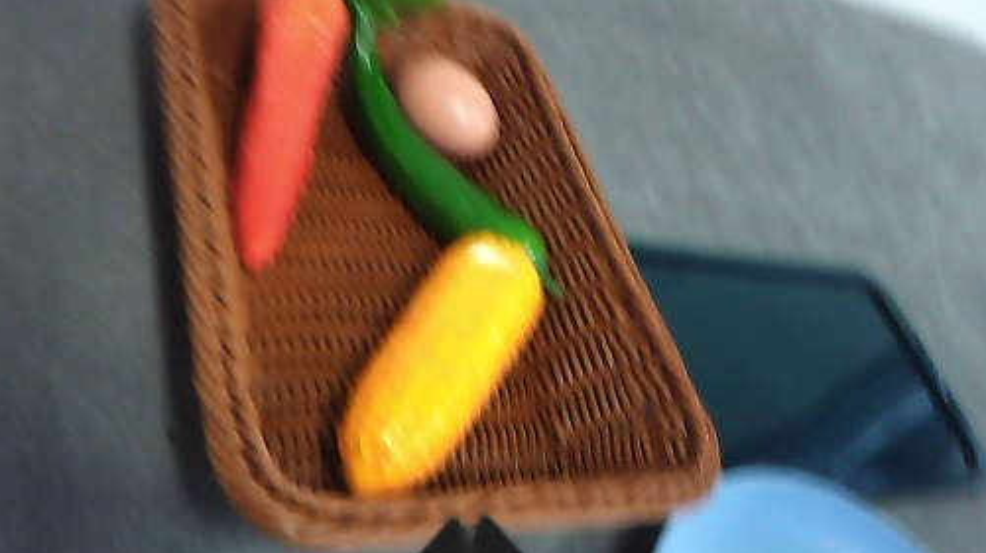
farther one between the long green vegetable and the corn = The long green vegetable.
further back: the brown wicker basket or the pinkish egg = The pinkish egg.
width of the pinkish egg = 4cm.
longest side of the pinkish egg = 6cm.
